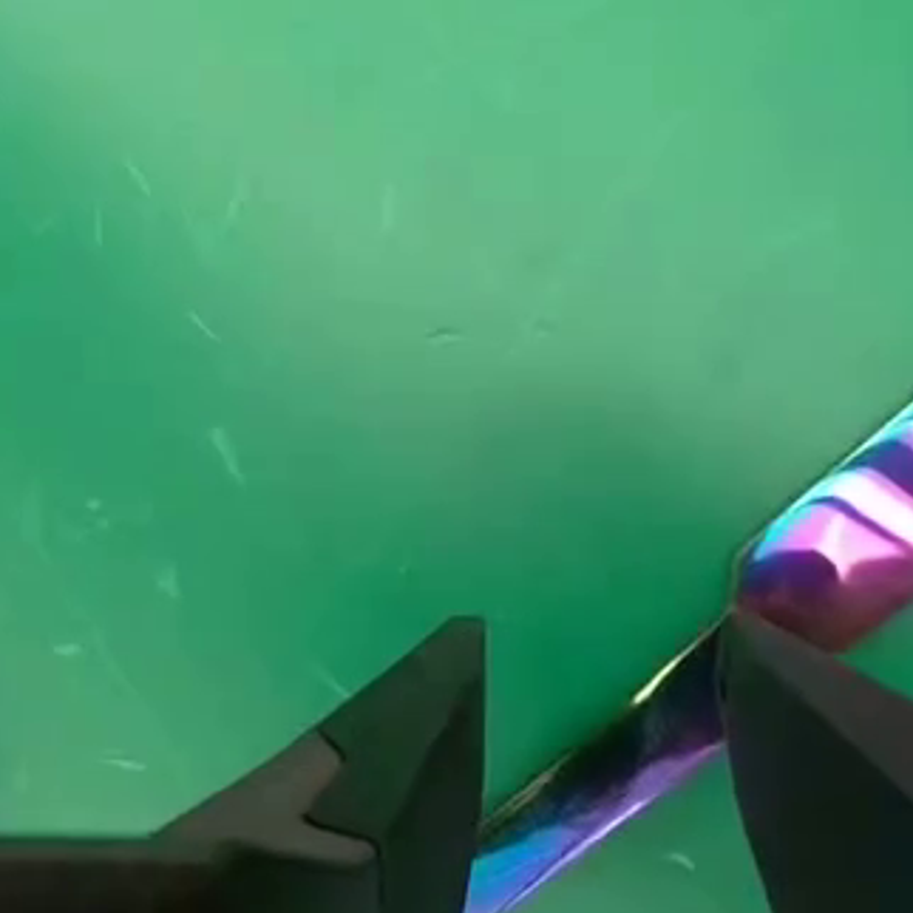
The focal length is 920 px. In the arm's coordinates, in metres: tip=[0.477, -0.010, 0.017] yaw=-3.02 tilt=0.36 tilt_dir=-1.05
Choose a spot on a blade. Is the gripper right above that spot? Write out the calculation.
Blade: at (829, 554)
Where the gripper would land: (617, 622)
Gap right in the image ≈ 0.027 m
Gap up in the image ≈ 0.010 m
Image right, in the arm's axes = (cos(yaw), sin(yaw)) = (cos(-3.02), sin(-3.02)) = (-0.993, -0.121)
Image up, in the arm's axes = (-sin(yaw), cos(yaw)) = (0.121, -0.993)
Move = gap right · image right + gap up · image up = 0.027 · (-0.993, -0.121) + 0.010 · (0.121, -0.993) = (-0.026, -0.013) m
Target = tip + move = (0.477, -0.010) + (-0.026, -0.013) = (0.451, -0.023) m
Distance to move = √((-0.026)² + (-0.013)²) = 0.029 m
Lined up (within 0.02 m)? 0.029 ≥ 0.02, so no
